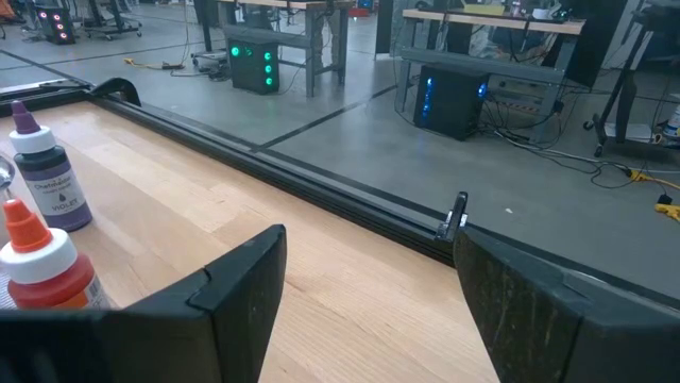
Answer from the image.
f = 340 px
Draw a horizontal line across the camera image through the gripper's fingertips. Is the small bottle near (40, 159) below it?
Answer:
No.
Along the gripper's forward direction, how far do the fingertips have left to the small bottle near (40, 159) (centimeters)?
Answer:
18.2 cm ahead.
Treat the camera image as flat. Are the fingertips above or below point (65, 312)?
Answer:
In the camera image, the fingertips are above point (65, 312).
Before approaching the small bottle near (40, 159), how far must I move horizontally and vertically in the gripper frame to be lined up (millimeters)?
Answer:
Move the gripper 264 mm left and 21 mm down.
